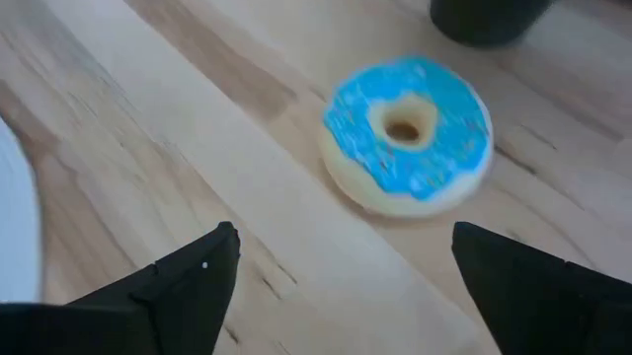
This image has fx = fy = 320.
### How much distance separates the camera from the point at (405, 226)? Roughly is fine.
Approximately 16 centimetres.

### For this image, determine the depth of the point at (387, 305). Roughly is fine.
Approximately 14 centimetres.

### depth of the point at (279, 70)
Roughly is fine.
Approximately 20 centimetres.

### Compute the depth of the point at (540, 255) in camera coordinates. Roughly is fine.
Approximately 8 centimetres.

